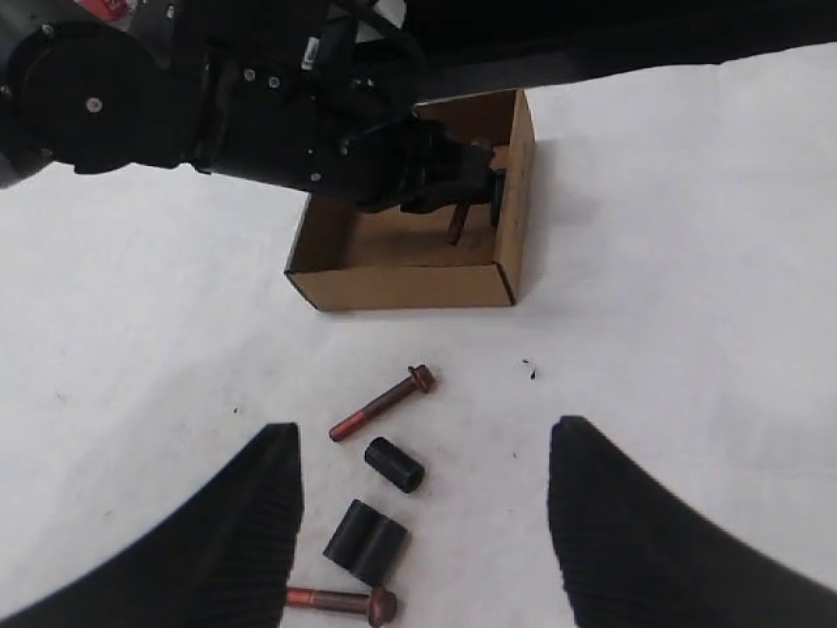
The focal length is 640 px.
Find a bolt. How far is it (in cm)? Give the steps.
Pixel: (420, 380)
Edges: (341, 440), (429, 371)
Span in pixels = √((429 − 341)² + (440 − 371)²) = 112 px
Real span ≈ 7.0 cm
Distance from the camera = focal length × real span ÷ span in pixels = 640 × 7.0 ÷ 112 = 40.0 cm
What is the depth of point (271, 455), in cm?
10.7
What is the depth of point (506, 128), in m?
0.49
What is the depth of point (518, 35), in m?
0.56
